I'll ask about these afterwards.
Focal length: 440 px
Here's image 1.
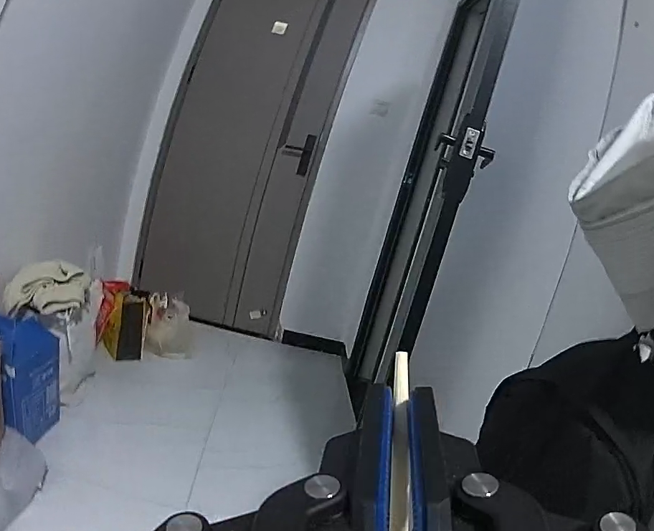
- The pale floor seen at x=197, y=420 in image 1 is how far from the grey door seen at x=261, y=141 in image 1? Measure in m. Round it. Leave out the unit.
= 1.4
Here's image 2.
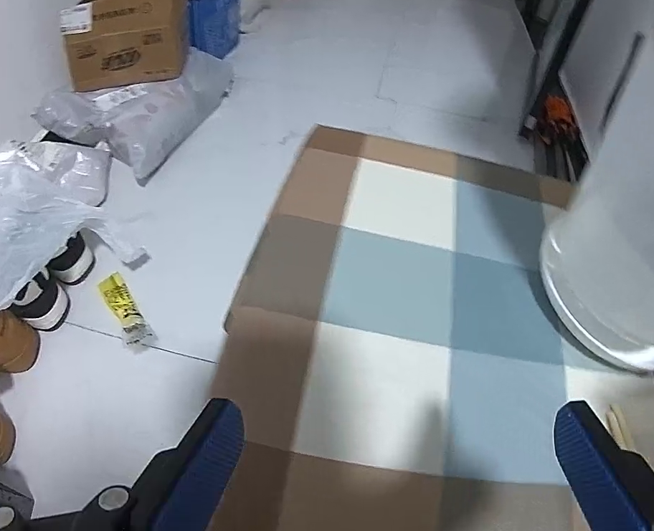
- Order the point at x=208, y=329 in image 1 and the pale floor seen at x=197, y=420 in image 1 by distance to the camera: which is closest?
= pale floor seen at x=197, y=420 in image 1
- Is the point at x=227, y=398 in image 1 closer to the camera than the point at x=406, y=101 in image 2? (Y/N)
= N
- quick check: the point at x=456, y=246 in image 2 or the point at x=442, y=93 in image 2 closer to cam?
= point at x=456, y=246 in image 2
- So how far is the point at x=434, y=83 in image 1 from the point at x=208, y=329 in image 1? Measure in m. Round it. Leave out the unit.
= 1.7
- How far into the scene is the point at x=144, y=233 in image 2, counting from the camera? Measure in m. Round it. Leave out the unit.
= 0.8
